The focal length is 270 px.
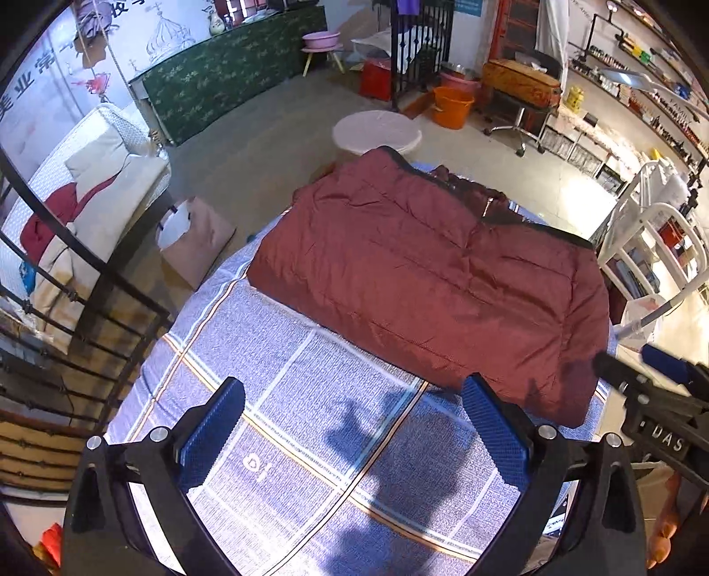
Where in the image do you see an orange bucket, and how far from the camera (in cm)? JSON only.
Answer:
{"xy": [452, 107], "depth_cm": 143.0}

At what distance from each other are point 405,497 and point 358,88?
7.973 feet

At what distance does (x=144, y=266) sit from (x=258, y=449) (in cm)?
129.0

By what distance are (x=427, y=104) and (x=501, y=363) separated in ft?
7.31

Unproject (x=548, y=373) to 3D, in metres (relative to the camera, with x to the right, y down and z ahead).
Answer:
(0.235, 0.090, 0.257)

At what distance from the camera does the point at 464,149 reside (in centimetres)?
150.3

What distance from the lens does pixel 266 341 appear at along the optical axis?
38.2cm

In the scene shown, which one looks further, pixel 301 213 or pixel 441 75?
pixel 441 75

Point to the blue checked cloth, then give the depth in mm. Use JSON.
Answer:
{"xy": [284, 381], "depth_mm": 356}

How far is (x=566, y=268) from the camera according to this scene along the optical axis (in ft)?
0.97

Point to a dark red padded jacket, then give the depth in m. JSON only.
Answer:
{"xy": [426, 275], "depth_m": 0.321}

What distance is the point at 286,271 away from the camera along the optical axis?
33.3 centimetres

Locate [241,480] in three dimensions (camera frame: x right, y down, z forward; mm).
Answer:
(-160, 259, 299)

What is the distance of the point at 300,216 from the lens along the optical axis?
0.35 metres

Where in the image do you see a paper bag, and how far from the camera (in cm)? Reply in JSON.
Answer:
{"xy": [195, 239], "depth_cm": 85.8}

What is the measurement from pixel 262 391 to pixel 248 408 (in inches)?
1.33

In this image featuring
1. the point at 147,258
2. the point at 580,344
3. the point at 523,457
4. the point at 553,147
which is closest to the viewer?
the point at 523,457

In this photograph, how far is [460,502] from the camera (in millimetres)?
260

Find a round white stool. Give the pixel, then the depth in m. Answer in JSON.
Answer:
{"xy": [377, 131], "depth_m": 0.825}

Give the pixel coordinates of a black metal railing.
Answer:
[89, 319]

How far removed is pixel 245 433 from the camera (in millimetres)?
327

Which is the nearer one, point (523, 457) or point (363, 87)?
point (523, 457)

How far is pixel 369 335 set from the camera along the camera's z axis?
12.44 inches
